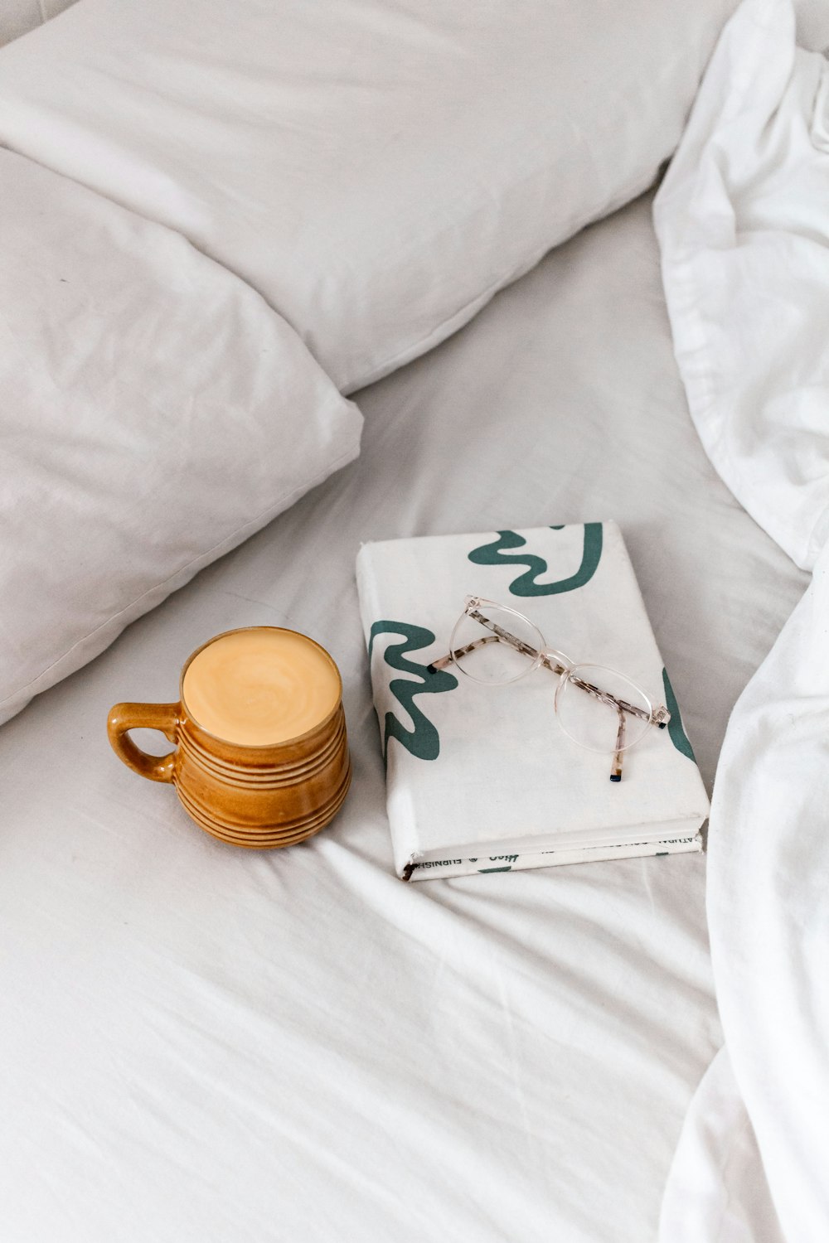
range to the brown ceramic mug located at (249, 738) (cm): 75.3
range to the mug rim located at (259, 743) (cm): 75.1
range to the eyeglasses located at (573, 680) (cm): 85.7
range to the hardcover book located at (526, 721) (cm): 84.4
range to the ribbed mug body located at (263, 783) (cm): 76.6
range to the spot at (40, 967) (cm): 75.8
